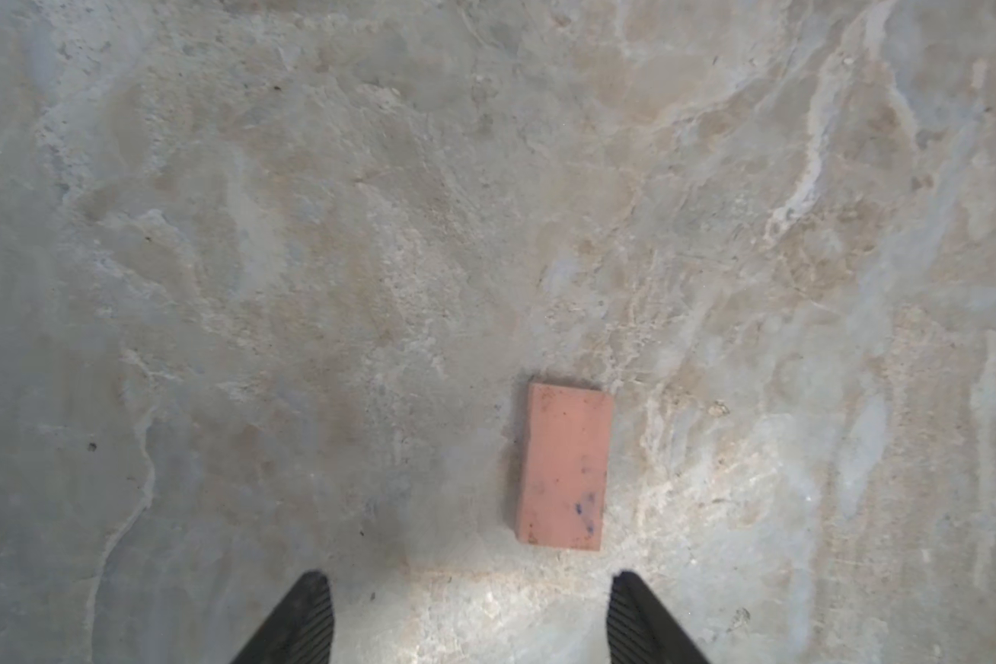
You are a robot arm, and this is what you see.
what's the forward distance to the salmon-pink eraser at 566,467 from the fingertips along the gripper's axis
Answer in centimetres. 5.3
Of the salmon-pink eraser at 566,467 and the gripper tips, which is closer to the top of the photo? The salmon-pink eraser at 566,467
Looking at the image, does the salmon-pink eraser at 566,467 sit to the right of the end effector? Yes
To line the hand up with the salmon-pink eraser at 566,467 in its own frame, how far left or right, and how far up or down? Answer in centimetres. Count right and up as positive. (2.7, -2.2)
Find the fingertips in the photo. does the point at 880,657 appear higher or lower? Lower
